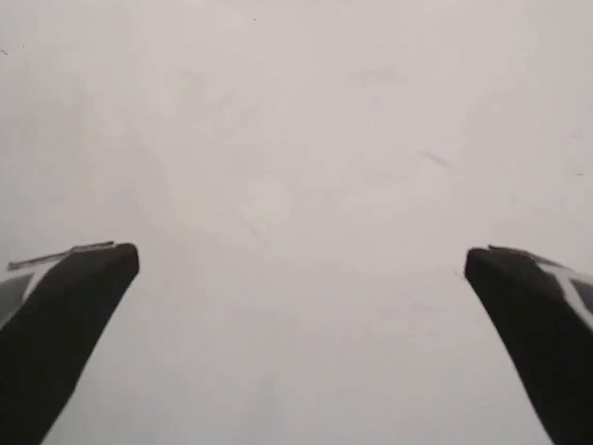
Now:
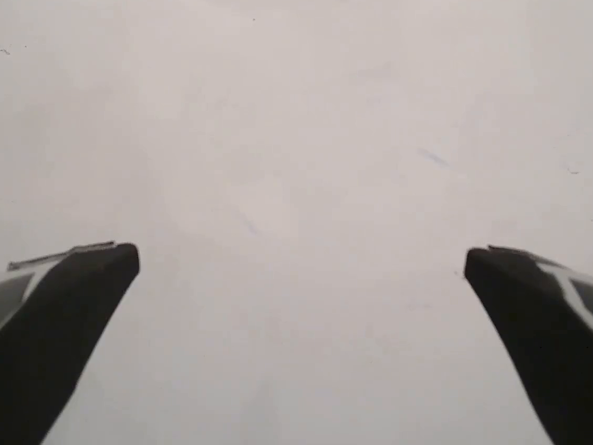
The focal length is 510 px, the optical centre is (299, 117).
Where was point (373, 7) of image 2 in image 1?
[374, 6]
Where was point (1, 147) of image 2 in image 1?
[0, 147]
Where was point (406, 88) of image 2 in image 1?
[408, 88]
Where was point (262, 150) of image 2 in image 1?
[263, 150]
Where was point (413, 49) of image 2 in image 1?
[415, 49]
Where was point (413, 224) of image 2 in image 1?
[414, 224]
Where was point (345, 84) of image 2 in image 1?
[346, 84]
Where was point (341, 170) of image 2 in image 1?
[343, 171]
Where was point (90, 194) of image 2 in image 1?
[90, 195]
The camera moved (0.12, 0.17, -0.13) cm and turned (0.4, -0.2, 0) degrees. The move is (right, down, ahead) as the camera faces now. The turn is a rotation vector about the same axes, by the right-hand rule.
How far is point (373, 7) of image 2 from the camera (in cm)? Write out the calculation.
Match in image 1: (374, 6)
Lens distortion: small
Without the rotation = (374, 6) rotated by (-0.4, 0.2, 0) degrees = (376, 10)
Disparity in x = 376 − 373 = 3 px, too small to triangulate
Estimated depth ≈ 21.6 cm
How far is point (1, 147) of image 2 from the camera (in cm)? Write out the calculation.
Match in image 1: (0, 147)
Lens distortion: too large to triangulate
Estimated depth ≈ 22.6 cm
